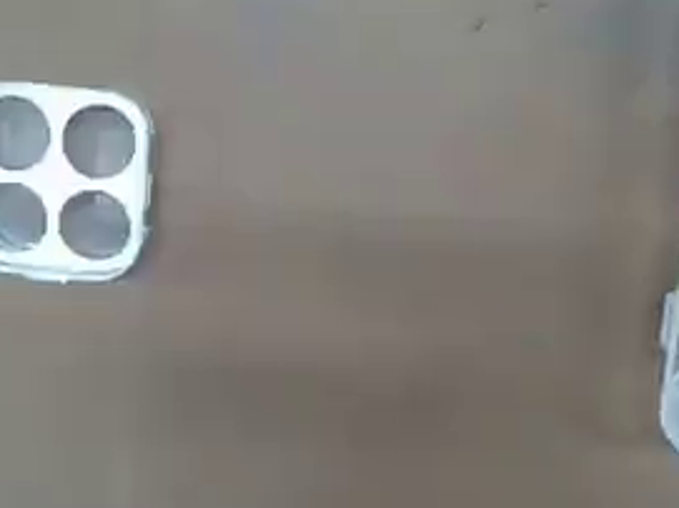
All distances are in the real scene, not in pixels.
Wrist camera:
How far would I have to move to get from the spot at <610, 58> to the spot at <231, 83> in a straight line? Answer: 8.2 inches
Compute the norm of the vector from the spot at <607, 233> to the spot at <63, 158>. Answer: 12.1 inches
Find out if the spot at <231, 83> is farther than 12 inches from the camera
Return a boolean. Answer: true
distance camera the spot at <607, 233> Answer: 22.1 inches
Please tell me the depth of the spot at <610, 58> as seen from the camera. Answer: 21.3 inches
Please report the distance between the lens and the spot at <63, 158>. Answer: 20.3 inches
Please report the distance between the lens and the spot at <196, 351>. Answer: 22.4 inches
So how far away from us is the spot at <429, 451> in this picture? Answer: 23.0 inches
